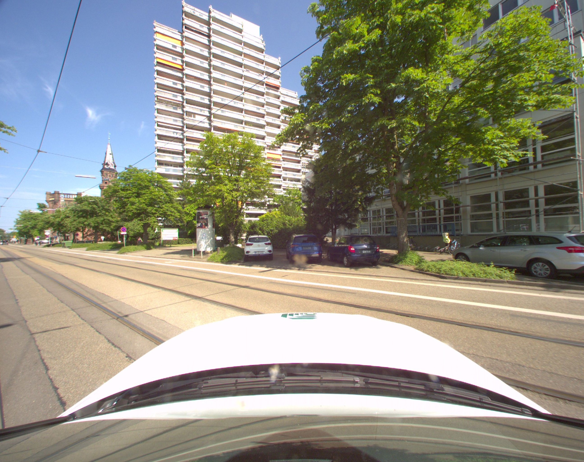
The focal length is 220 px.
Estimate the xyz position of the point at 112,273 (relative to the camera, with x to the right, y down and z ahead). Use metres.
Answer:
(-7.94, 1.87, 9.48)

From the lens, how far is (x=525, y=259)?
724cm

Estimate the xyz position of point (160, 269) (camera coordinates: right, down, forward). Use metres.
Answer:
(-6.57, 1.88, 10.61)

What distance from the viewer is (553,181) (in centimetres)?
1252

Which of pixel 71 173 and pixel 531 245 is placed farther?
pixel 71 173

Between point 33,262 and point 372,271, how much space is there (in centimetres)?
2193

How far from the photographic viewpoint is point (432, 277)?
7.39 meters

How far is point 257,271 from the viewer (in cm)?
946

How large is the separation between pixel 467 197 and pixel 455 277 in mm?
12558

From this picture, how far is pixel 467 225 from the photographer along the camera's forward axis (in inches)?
637

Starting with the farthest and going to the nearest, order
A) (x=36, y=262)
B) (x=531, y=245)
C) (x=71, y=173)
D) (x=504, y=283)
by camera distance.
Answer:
(x=71, y=173)
(x=36, y=262)
(x=531, y=245)
(x=504, y=283)

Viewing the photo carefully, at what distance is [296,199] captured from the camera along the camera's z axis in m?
53.1

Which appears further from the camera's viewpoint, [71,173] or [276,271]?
[71,173]

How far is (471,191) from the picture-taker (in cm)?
1595

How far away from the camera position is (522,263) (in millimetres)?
7327

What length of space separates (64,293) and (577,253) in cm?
1452

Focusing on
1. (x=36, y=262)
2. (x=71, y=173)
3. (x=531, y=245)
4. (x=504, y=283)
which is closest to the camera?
(x=504, y=283)

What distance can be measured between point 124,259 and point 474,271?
66.7ft

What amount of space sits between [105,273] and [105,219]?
48.4 metres

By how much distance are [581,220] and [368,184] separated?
10565 mm

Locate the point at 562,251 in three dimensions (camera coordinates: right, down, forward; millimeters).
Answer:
(7803, 621, 6403)

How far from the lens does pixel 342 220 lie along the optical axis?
16.1m

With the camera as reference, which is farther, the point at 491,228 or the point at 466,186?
the point at 466,186
